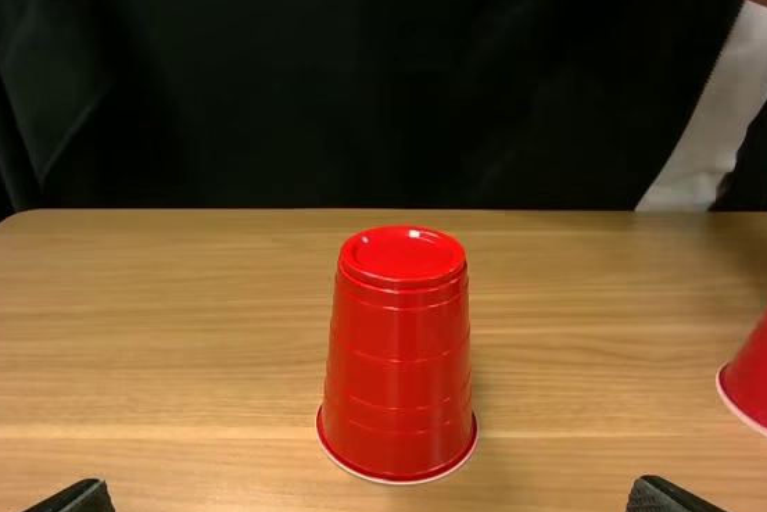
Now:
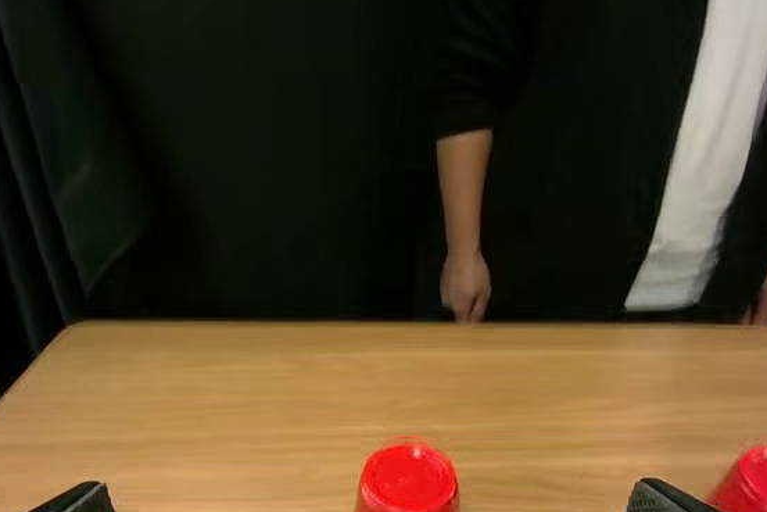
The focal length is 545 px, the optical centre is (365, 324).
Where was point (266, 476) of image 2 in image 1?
[239, 344]
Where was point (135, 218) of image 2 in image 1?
[94, 84]
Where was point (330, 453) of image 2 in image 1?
[320, 321]
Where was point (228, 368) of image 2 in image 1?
[200, 247]
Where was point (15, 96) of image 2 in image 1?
out of view
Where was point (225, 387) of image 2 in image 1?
[195, 264]
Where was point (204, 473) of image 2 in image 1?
[162, 341]
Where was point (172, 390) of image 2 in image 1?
[132, 266]
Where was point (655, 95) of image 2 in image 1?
out of view
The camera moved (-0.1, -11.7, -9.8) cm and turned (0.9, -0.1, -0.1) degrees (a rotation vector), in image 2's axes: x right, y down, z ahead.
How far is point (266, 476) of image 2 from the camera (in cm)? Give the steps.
Same point in image 1: (239, 344)
Lens distortion: small
With the camera's turn undone = (239, 344) rotated by (-0.9, 0.1, 0.1) degrees = (240, 352)
Disparity in y = 352 - 476 = -124 px
Pixels from centre = 352 - 324 = 28 px
Depth = (focal length * move down - pixels from centre * move ahead) / disparity = (545 * (-11.7) - 28 * (-9.8)) / (-124) = (-6376.5 - (-274.4)) / (-124) = -6102.1 / (-124) = 49.2 cm
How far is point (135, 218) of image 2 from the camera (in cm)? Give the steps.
Same point in image 1: (94, 84)
Lens distortion: small
With the camera's turn undone = (94, 84) rotated by (-0.9, 0.1, 0.1) degrees = (97, 94)
Disparity in y = 94 - 218 = -124 px
Pixels from centre = 94 - 324 = -230 px
Depth = (focal length * move down - pixels from centre * move ahead) / disparity = (545 * (-11.7) - (-230) * (-9.8)) / (-124) = (-6376.5 - 2254) / (-124) = -8630.5 / (-124) = 69.6 cm
